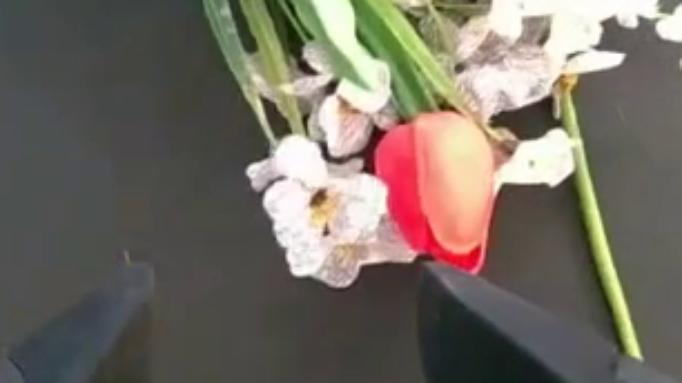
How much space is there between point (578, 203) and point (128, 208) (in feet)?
0.482

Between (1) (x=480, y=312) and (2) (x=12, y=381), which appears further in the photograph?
(1) (x=480, y=312)

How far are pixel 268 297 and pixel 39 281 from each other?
0.081 meters

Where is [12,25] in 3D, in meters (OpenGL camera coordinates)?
(-0.127, 0.064, -0.262)

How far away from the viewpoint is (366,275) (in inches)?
9.30

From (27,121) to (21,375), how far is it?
0.211 meters

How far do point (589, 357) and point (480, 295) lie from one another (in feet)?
0.064

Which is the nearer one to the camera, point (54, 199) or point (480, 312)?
point (480, 312)

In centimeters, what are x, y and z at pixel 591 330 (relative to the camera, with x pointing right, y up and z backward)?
(7.3, -4.1, -23.0)

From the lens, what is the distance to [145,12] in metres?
0.260

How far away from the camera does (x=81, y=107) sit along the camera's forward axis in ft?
0.832

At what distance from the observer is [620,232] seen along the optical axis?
0.773 ft

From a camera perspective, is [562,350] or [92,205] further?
[92,205]

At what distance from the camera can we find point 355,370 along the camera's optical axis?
23.0 centimetres

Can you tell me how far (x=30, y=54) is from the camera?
0.259 m

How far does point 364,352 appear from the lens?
231 millimetres

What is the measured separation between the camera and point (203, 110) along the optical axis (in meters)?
0.251
